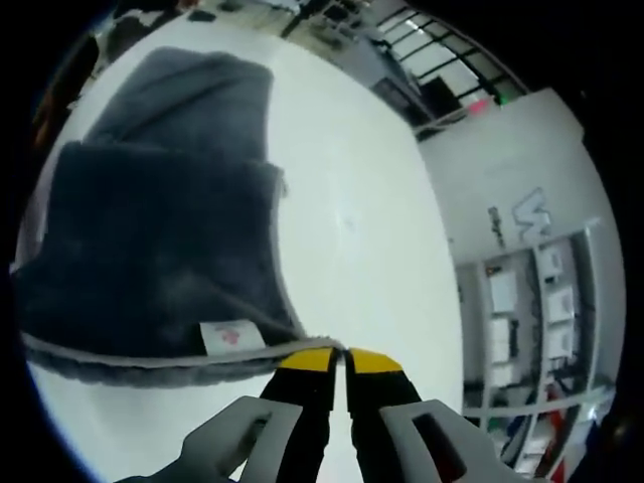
how far point x=274, y=137 from the table at pixel x=351, y=211
(in centimeters)
Answer:
20.8
Tell me the distance between the towel at pixel x=151, y=231 and point x=291, y=227. (in centimeters)
Answer:
19.9
how far away is point x=307, y=139 from point x=464, y=161
(in centimeters)
Answer:
252.4
Can you tell me which is farther away, the towel at pixel x=151, y=231 or the table at pixel x=351, y=211?
Answer:
table
closer to camera: point x=291, y=227 or point x=394, y=281?
Answer:
point x=291, y=227
Given point x=181, y=256 and point x=464, y=161, return the one farther from the camera.
Answer:
point x=464, y=161
From where this photo was taken, how far away is point x=274, y=137? (in centimeters)
Answer:
33.4
